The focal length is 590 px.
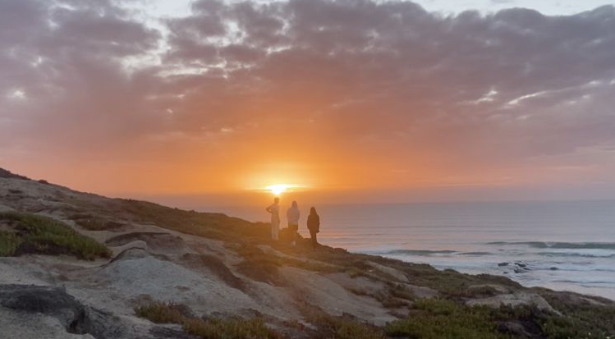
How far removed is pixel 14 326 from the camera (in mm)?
9210

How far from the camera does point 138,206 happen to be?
3956 cm

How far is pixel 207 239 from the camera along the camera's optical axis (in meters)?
26.8

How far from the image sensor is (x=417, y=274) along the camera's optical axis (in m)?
29.3

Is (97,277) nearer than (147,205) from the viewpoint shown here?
Yes

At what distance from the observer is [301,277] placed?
763 inches

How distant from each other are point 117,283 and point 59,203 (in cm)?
2206

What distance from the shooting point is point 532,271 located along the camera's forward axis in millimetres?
61413

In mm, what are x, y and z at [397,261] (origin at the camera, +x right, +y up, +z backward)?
(5418, -5526, -35454)

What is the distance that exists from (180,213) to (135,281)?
27.1 metres

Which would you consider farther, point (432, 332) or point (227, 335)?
point (432, 332)

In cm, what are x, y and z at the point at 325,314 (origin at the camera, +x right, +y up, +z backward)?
(47, -381, -1542)

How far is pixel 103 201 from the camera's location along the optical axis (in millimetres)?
40104

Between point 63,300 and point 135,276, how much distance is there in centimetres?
402

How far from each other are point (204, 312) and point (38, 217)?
10.3 meters

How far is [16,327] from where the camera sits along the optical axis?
30.1 feet

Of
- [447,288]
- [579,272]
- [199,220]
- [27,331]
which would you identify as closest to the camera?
[27,331]

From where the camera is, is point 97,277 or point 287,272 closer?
point 97,277

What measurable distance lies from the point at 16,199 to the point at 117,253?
1956 centimetres

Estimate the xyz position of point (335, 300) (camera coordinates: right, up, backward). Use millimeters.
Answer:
(862, -4052, -18267)

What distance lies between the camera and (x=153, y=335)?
10194mm

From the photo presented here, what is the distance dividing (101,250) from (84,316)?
7.89m

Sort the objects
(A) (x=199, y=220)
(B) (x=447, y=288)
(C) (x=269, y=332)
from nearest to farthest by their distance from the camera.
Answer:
(C) (x=269, y=332) < (B) (x=447, y=288) < (A) (x=199, y=220)
